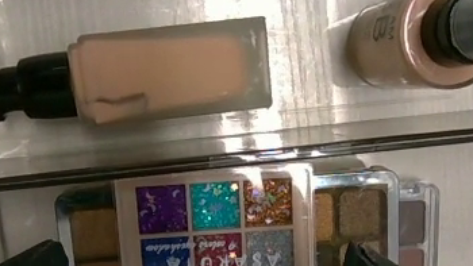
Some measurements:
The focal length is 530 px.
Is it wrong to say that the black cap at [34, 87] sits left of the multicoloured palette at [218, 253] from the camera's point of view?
no
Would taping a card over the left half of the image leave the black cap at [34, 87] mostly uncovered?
no
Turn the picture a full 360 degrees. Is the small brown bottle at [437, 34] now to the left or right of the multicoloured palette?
right
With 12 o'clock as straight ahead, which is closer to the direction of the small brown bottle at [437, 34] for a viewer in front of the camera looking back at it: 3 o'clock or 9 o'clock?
9 o'clock
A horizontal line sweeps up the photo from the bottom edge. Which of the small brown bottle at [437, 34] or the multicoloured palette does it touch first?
the multicoloured palette
